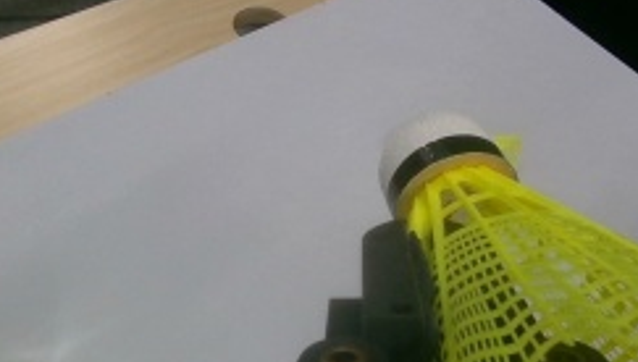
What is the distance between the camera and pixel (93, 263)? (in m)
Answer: Roughly 0.331 m.
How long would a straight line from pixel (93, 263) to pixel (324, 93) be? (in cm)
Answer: Roughly 20.6 cm.
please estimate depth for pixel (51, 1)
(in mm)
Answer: Roughly 1437 mm.
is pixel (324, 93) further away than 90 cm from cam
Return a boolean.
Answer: False
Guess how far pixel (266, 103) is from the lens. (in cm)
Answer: Roughly 42.5 cm.
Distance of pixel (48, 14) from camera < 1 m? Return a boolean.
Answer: False
